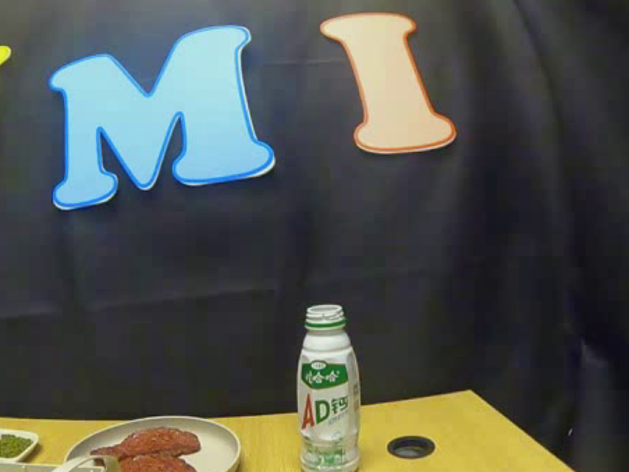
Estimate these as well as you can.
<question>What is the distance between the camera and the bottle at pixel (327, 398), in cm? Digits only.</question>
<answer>38.2</answer>
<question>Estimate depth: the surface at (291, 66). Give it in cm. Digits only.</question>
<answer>64.5</answer>
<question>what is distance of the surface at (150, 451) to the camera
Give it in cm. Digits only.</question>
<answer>42.6</answer>
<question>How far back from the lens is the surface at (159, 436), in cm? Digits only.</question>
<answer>46.0</answer>
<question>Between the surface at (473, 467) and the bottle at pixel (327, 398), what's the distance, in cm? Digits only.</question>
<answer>18.2</answer>
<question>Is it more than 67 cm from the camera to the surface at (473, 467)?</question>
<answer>No</answer>
